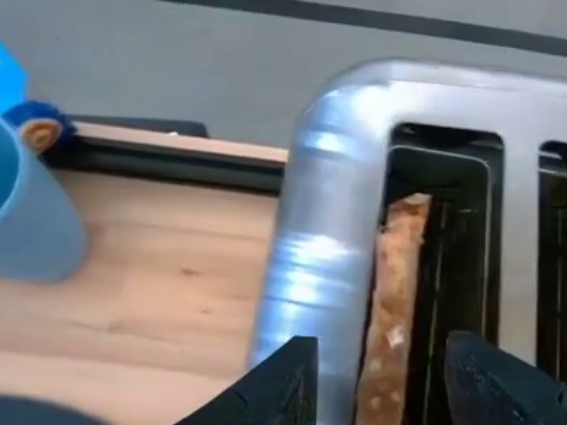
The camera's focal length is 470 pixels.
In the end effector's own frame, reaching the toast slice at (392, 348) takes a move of 0.3 cm to the right, 1.1 cm down and 1.7 cm forward.
